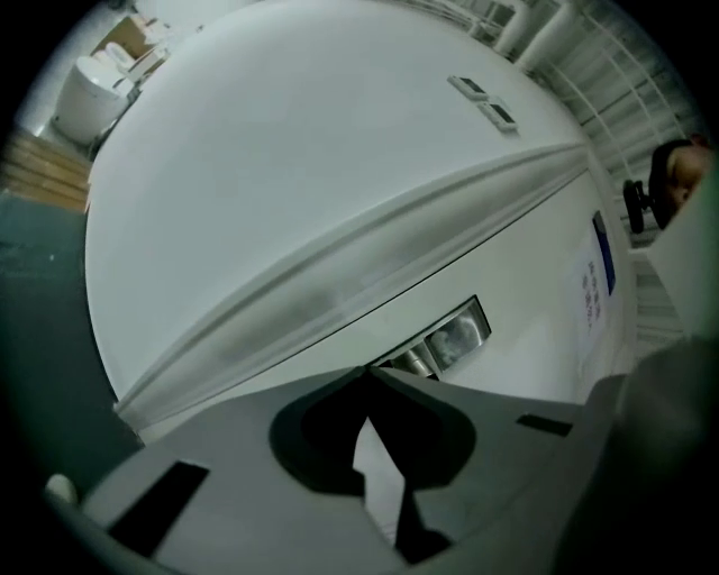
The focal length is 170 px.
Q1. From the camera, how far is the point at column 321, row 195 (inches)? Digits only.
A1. 8.1

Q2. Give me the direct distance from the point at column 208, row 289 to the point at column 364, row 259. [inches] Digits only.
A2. 8.9

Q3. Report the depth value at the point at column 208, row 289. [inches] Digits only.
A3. 7.6

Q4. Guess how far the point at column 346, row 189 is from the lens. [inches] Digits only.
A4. 8.1

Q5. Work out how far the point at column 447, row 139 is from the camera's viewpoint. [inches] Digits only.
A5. 8.7

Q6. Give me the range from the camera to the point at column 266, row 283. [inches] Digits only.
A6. 7.4

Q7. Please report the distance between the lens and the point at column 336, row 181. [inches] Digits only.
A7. 8.2

